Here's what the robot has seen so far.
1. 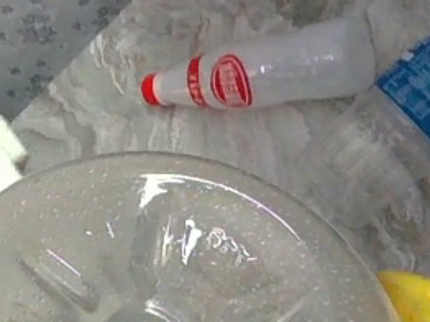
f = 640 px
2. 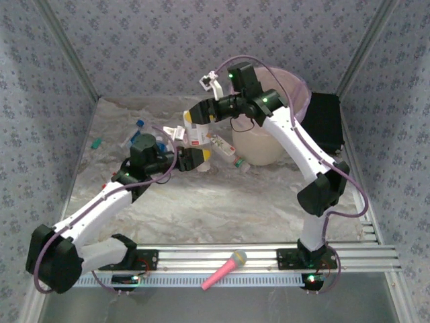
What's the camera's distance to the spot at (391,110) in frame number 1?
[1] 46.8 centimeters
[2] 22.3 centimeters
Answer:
1
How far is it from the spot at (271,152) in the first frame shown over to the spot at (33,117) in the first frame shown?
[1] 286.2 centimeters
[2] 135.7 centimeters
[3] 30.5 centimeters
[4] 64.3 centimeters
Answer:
3
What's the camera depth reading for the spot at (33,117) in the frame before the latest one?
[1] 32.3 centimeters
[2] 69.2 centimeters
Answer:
2
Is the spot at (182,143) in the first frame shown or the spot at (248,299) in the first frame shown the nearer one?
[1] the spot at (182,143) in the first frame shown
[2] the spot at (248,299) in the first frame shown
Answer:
2
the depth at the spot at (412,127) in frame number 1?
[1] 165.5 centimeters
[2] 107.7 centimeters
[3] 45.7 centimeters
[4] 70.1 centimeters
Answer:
3
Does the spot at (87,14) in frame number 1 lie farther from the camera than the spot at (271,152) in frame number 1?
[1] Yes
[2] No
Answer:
1
